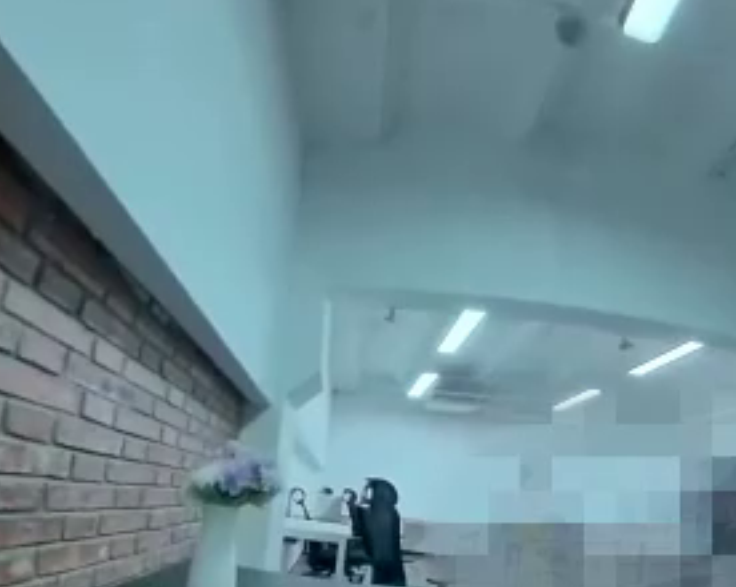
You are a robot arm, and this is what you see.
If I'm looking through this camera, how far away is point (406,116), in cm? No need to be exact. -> ~259 centimetres
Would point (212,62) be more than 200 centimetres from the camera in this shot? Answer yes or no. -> no
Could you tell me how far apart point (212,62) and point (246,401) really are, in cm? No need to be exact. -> ~138 centimetres
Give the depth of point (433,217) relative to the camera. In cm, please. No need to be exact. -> ~242 centimetres
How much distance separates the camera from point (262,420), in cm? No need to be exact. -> ~173 centimetres
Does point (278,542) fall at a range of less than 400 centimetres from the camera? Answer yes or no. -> yes
